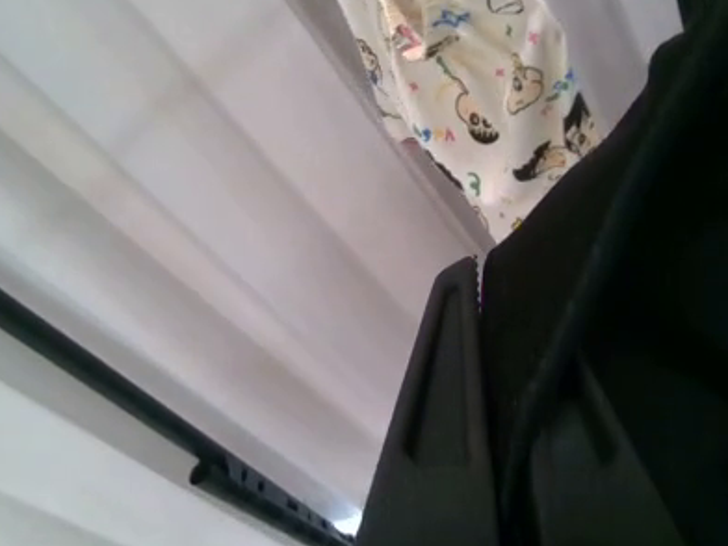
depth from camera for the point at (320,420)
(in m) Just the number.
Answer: 1.150
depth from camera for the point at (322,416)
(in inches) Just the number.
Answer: 45.3
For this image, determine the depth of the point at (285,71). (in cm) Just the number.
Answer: 89.2
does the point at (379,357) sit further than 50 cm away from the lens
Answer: yep
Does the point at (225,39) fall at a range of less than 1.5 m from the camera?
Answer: yep
